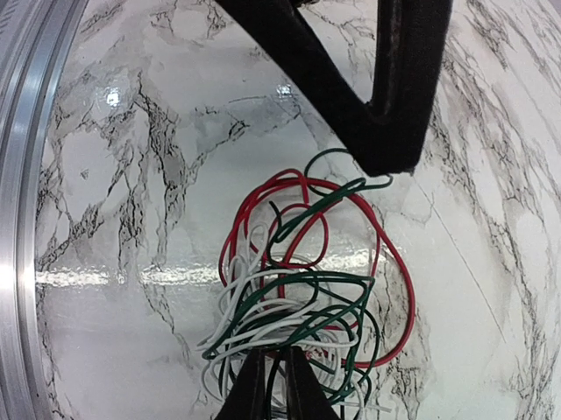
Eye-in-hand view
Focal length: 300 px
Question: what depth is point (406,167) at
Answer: 72 millimeters, roughly.

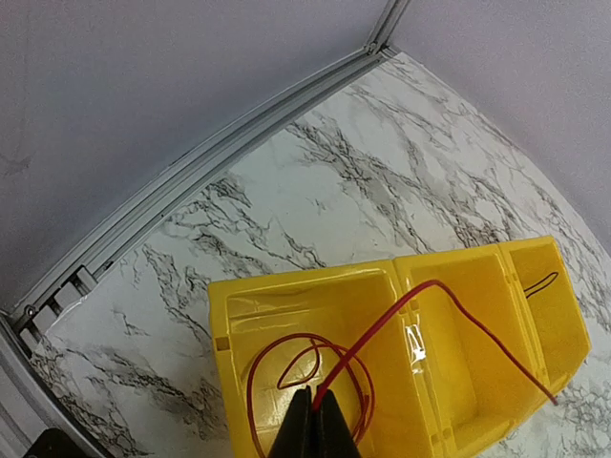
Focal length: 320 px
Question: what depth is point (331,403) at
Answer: 80 millimeters, roughly.

